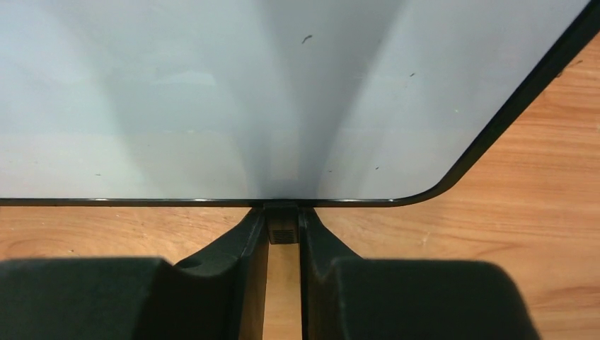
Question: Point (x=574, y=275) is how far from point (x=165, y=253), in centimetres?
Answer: 21.4 cm.

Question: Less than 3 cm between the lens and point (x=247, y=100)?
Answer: No.

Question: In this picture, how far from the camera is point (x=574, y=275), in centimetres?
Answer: 15.8 cm.

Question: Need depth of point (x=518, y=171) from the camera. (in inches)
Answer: 6.1 in.

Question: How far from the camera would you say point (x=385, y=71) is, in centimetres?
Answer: 6.9 cm.

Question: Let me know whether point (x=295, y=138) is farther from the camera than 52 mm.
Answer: Yes.

